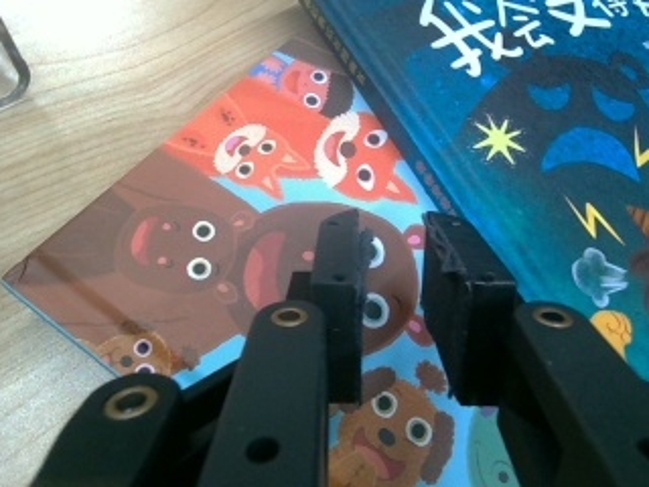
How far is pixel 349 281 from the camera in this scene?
7.3 centimetres

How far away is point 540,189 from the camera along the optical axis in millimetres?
123

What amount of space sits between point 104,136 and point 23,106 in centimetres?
2.6

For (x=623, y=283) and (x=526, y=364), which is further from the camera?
(x=623, y=283)

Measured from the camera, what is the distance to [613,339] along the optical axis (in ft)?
0.358

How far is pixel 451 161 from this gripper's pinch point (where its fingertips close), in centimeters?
3.4

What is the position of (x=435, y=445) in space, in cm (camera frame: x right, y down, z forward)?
(2.5, 4.6, 10.0)

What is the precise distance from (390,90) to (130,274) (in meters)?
0.086

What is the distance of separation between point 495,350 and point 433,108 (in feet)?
0.262

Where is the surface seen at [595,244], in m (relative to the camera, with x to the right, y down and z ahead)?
(0.076, 0.000, 0.120)

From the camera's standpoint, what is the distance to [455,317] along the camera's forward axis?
7.6 cm

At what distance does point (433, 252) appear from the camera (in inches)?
3.52

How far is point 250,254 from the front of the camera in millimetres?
110

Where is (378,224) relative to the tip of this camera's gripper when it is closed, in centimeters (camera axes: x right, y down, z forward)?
(-0.1, -0.7, 0.9)

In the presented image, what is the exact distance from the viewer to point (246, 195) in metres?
0.116

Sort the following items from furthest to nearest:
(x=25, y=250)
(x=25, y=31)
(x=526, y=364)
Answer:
(x=25, y=31) > (x=25, y=250) > (x=526, y=364)

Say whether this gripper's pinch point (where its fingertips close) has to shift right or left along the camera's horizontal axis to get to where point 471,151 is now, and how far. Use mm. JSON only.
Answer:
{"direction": "right", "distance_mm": 26}

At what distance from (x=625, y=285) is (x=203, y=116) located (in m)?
0.125

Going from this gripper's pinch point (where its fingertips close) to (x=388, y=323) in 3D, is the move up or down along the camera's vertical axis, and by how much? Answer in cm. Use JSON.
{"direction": "down", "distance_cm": 1.8}

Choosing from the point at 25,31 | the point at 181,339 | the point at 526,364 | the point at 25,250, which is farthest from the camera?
the point at 25,31

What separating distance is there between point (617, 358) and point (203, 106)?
13.6 cm

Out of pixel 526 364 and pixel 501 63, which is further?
pixel 501 63

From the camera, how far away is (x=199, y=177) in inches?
4.57

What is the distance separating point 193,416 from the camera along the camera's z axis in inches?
2.52

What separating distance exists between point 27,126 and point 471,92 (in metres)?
0.135

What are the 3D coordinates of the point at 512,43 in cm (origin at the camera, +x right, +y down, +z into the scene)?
(6.4, -6.8, 14.6)

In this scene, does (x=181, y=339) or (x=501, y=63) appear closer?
(x=181, y=339)
